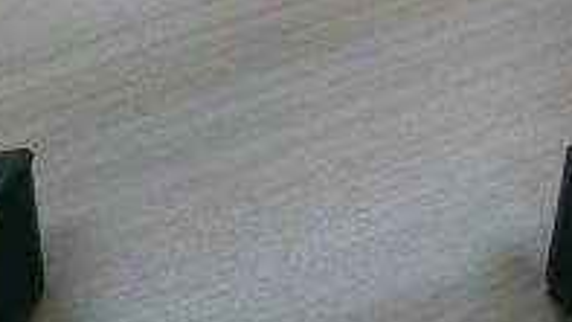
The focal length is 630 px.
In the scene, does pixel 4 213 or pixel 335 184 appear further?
pixel 335 184

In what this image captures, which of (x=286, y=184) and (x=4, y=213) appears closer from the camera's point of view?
(x=4, y=213)

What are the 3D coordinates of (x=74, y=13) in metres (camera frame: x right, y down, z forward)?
(-0.042, -0.029, 0.121)

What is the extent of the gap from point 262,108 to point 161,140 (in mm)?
19

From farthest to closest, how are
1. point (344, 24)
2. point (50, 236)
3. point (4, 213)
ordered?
point (344, 24) → point (50, 236) → point (4, 213)

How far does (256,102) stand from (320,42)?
0.02m

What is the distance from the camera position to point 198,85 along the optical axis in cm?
11.6

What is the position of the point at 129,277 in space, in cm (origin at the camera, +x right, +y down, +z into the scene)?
(-2.5, 1.8, 9.8)

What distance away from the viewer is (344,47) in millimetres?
122

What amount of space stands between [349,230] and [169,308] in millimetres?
32

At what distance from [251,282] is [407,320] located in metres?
0.03

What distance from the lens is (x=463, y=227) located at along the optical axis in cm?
10.7

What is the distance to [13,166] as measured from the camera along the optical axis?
0.07 m

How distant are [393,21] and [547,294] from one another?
0.06 m

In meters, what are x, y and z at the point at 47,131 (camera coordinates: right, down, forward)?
(-0.042, -0.005, 0.109)

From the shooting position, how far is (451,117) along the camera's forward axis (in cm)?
11.7

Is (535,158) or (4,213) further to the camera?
(535,158)

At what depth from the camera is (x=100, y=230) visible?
0.333ft

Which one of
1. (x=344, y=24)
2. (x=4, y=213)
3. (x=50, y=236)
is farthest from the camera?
(x=344, y=24)

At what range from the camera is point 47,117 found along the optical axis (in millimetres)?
110

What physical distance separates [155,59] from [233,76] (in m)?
0.01

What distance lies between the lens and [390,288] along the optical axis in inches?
3.97

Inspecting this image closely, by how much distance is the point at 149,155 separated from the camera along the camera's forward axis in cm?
10.8
